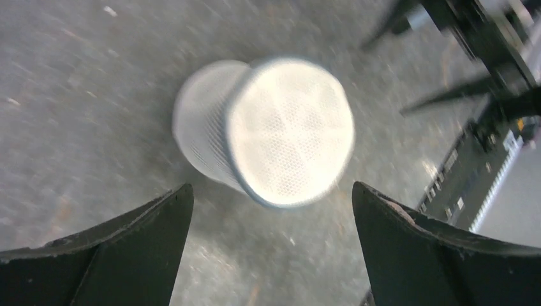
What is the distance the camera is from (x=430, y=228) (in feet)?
0.277

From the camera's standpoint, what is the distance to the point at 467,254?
0.060m

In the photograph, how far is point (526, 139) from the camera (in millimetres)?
565

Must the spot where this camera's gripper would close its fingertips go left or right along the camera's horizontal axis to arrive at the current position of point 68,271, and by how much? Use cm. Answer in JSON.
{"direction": "left", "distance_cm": 4.3}

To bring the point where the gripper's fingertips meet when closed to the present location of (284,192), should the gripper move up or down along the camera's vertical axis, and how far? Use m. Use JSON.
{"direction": "down", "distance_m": 0.021}

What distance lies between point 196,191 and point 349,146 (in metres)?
0.210

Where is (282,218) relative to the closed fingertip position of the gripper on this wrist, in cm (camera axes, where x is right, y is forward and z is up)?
(1.4, 25.9, -7.7)

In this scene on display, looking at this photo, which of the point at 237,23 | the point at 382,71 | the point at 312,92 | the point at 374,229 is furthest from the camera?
the point at 382,71

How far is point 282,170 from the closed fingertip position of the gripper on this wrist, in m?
0.136

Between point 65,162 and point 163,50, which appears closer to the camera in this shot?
point 65,162

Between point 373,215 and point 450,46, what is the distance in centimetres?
55.0

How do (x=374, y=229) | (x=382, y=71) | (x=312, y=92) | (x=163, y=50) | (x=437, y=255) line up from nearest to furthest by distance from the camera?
1. (x=437, y=255)
2. (x=374, y=229)
3. (x=312, y=92)
4. (x=163, y=50)
5. (x=382, y=71)

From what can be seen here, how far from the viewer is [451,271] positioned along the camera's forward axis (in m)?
0.065

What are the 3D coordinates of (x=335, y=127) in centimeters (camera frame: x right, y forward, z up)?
(6.9, 31.5, 3.0)

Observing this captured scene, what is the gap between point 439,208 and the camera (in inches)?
19.43

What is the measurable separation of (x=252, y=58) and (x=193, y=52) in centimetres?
8.3

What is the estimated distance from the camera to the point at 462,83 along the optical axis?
257 millimetres

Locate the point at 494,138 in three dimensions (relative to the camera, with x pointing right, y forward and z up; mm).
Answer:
(427, 532, 30)

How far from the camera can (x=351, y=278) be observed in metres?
0.438

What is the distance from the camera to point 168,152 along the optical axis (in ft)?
1.198

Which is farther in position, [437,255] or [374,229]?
[374,229]

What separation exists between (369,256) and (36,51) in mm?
421

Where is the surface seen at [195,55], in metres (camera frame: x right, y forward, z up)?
(-0.110, 0.382, 0.136)

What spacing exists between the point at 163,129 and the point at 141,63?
0.091 m

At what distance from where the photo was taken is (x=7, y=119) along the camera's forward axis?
12.43 inches

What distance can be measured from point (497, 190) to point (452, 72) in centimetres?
24.9

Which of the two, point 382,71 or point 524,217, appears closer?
point 382,71
